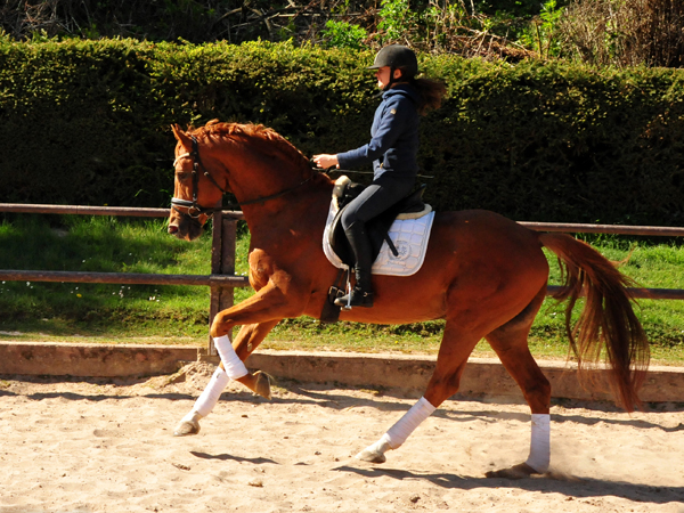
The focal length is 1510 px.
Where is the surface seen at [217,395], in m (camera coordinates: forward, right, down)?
(10.36, -0.86, 0.95)

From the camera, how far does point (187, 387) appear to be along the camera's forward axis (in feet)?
42.5

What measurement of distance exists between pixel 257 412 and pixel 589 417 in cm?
279

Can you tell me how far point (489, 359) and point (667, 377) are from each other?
157 cm

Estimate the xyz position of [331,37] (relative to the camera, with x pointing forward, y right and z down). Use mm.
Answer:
(25454, -183, -3710)

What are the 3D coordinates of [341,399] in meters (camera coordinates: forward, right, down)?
(12.90, 0.00, 1.23)

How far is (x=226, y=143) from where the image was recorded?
10322mm

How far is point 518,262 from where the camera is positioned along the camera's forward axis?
32.8ft

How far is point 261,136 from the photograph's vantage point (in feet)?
34.2

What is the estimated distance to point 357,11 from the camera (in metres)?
26.3

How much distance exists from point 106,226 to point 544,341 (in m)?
6.90

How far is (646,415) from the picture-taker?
1275 cm

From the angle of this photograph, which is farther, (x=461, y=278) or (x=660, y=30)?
(x=660, y=30)

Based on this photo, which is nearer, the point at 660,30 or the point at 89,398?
the point at 89,398

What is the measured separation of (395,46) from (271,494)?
316 centimetres

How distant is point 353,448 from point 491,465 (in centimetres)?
99

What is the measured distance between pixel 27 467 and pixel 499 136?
1161 cm

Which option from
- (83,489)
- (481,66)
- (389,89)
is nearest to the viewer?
(83,489)

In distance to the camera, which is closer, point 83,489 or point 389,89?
point 83,489

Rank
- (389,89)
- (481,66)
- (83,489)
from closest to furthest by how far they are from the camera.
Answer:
(83,489), (389,89), (481,66)

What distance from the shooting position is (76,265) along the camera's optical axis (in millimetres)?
18070

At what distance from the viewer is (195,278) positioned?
1336cm

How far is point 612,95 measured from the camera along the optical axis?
64.3ft
